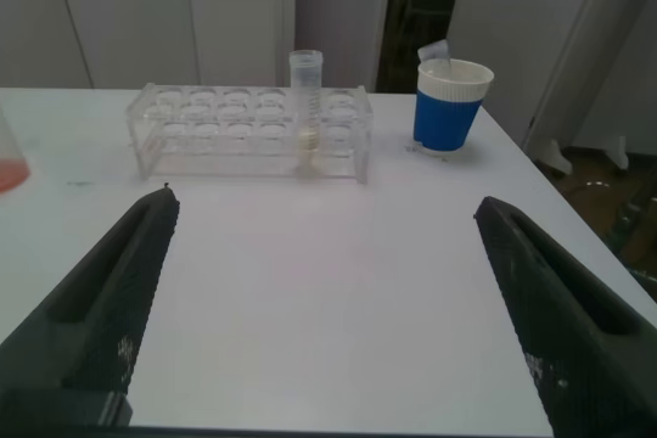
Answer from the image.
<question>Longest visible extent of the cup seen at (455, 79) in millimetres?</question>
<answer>101 mm.</answer>
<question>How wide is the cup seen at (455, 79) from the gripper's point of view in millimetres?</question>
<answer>63 mm.</answer>
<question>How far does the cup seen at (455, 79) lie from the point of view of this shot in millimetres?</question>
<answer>432 mm.</answer>
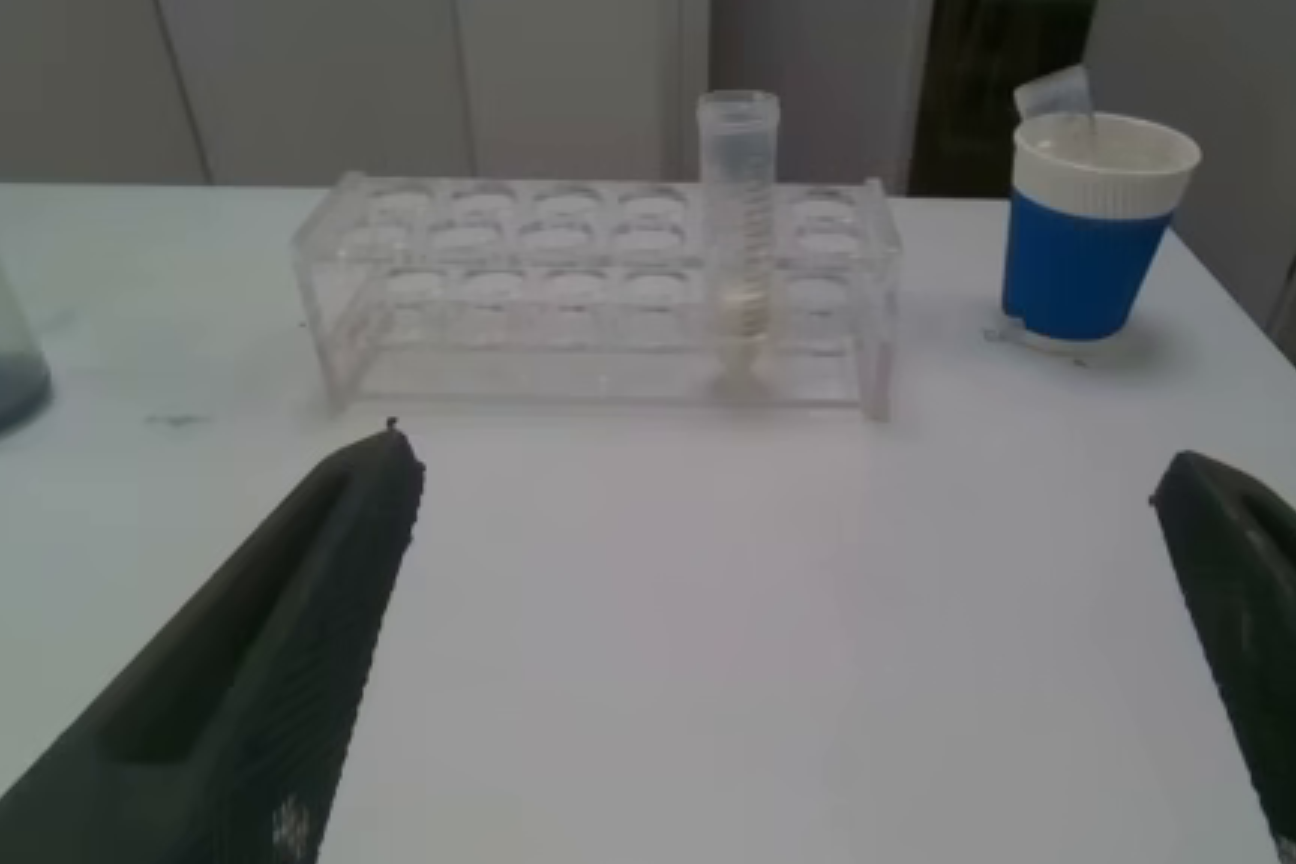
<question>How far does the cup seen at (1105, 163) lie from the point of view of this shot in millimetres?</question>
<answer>434 mm.</answer>
